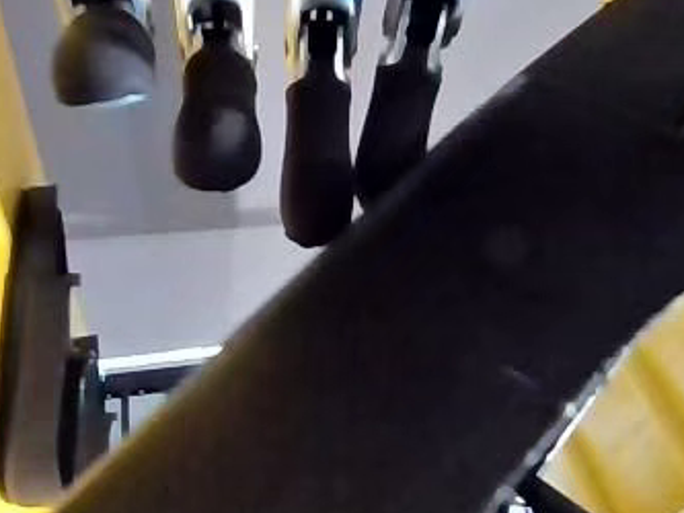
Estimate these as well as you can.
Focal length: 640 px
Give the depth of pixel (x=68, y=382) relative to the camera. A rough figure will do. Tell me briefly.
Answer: 0.48m or so.
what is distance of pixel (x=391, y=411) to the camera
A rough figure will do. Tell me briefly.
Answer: The camera is 0.10m from pixel (x=391, y=411).
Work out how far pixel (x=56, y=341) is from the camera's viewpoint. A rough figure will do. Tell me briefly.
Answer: I'd estimate 0.49m.
